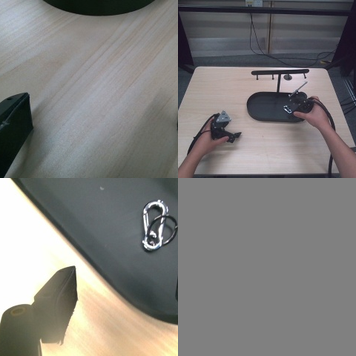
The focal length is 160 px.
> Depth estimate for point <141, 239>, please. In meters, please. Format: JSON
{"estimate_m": 0.15}
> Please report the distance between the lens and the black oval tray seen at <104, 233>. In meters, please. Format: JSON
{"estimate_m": 0.16}
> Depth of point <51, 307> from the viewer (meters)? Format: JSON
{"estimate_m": 0.07}
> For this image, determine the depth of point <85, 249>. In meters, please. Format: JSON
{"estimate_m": 0.16}
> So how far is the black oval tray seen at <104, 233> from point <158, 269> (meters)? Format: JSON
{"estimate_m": 0.06}
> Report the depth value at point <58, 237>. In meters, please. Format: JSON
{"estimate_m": 0.17}
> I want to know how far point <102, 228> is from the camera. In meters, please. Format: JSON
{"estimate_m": 0.16}
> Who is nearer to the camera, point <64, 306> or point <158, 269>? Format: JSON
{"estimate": "point <64, 306>"}
